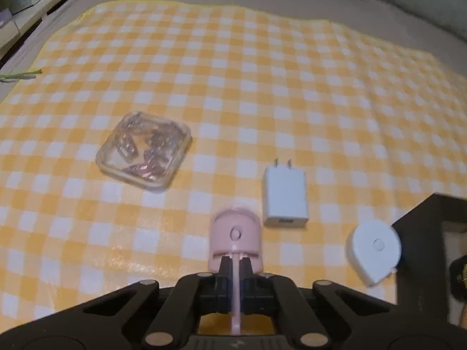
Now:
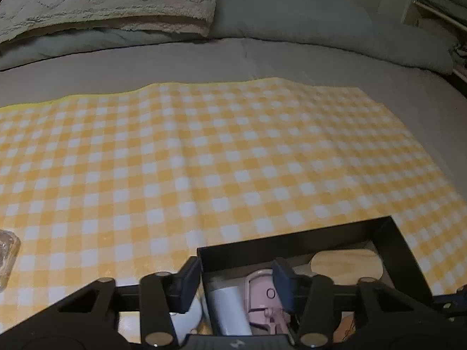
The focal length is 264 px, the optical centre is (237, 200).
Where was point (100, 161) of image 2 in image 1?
[286, 78]
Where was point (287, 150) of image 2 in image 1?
[447, 127]
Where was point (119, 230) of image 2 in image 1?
[318, 152]
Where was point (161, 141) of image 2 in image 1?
[346, 78]
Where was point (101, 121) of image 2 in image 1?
[276, 39]
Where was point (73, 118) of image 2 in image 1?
[242, 27]
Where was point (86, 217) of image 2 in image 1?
[280, 129]
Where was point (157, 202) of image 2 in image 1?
[352, 136]
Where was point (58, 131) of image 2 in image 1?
[226, 35]
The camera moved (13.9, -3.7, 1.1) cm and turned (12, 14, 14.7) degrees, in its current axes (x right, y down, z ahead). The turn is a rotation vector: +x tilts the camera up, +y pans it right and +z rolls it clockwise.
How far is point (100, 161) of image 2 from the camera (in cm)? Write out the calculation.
Match in image 1: (286, 78)
Lens distortion: too large to triangulate
Depth by eye ≈ 32.5 cm
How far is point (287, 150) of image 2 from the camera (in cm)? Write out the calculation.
Match in image 1: (447, 127)
Lens distortion: too large to triangulate
Depth by eye ≈ 38.4 cm
